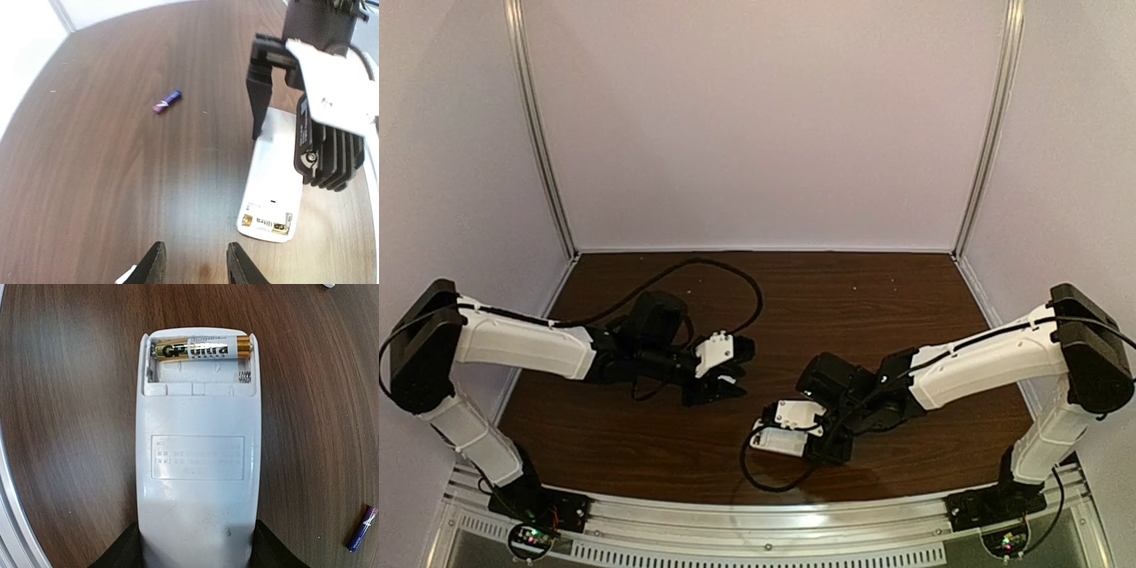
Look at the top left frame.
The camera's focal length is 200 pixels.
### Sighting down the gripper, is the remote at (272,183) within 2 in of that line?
No.

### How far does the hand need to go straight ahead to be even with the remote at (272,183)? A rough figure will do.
Close to 0.09 m.

